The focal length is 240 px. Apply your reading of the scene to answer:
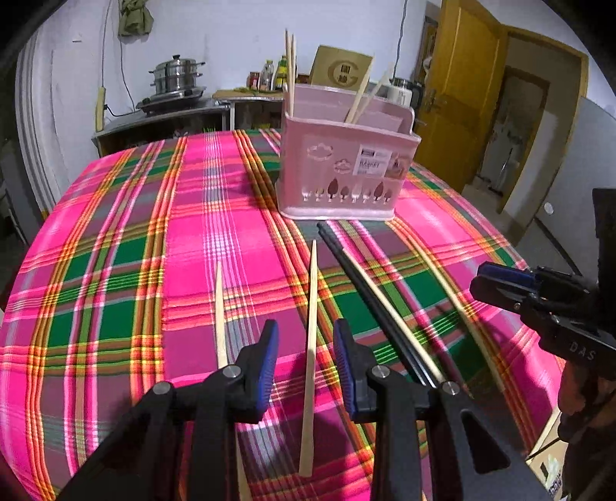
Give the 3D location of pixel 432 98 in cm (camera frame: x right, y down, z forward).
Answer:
(80.6, -104.8, 105.6)

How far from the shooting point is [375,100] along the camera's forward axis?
247 millimetres

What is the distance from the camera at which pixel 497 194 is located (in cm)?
281.0

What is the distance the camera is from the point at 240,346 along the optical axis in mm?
150

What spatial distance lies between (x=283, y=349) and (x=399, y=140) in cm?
22.1

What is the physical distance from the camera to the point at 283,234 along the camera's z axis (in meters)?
0.23

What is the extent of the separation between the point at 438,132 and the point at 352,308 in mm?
1678

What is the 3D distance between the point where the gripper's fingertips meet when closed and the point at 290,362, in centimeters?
3.6

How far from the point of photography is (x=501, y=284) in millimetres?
115

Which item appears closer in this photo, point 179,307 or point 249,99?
point 179,307

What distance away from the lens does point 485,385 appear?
13.9 centimetres

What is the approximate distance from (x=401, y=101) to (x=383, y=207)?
1204 mm

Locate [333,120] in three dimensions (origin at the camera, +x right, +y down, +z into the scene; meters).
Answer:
(0.031, -0.158, 0.223)

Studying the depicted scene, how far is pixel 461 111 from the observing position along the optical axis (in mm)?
1151

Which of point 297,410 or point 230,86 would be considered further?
point 230,86

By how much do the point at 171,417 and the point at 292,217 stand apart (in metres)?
0.23

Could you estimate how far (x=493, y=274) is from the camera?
14.3cm

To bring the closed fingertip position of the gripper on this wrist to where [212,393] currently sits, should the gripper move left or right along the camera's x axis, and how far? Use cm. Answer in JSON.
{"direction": "left", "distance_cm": 2.9}

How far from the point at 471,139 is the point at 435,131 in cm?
49.9

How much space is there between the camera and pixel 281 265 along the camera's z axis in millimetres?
206

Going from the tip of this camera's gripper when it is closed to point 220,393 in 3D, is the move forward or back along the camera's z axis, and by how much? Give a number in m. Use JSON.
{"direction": "back", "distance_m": 0.065}

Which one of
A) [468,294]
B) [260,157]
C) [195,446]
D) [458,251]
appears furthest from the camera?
[260,157]

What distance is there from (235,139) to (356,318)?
449 mm

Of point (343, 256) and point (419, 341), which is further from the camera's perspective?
point (343, 256)

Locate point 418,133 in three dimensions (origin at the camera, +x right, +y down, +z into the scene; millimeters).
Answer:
(734, -845, 1229)

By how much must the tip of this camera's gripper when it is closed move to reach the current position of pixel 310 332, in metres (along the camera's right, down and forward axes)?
(0.005, 0.013, 0.033)

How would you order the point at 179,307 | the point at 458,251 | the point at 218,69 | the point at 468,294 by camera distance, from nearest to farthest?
the point at 179,307
the point at 468,294
the point at 458,251
the point at 218,69
